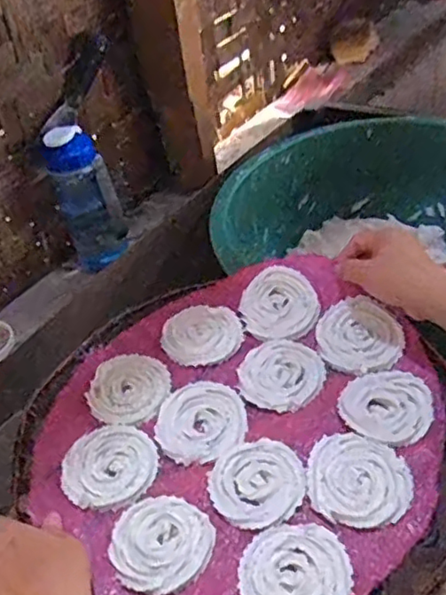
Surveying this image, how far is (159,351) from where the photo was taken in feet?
1.943

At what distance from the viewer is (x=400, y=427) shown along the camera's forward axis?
485 mm

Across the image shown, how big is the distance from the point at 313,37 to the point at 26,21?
71.2 centimetres

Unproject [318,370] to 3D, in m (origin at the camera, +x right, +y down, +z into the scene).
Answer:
(0.086, 0.066, 0.548)

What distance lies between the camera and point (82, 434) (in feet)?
1.735

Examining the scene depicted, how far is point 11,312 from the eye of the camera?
0.868 m

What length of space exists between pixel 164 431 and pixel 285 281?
19.7 centimetres

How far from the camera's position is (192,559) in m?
0.430

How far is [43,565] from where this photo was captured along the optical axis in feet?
1.238

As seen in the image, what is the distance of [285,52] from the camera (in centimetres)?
123.7

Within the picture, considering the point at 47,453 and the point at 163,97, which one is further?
the point at 163,97

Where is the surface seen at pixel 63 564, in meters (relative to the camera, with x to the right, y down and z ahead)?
(-0.103, 0.171, 0.385)

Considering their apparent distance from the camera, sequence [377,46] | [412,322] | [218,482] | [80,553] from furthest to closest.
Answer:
[377,46], [412,322], [218,482], [80,553]

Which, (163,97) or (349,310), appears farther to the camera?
(163,97)

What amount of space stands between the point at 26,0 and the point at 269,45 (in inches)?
22.16

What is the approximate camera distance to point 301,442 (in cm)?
50.0

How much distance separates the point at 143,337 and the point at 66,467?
0.154 metres

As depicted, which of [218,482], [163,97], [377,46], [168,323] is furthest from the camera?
[377,46]

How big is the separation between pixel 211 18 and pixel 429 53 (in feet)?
2.211

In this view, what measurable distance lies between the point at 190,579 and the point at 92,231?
1.858ft

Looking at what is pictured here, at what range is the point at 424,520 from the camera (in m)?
0.434

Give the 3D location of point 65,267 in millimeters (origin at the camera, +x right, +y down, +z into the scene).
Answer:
(-230, -43, 906)
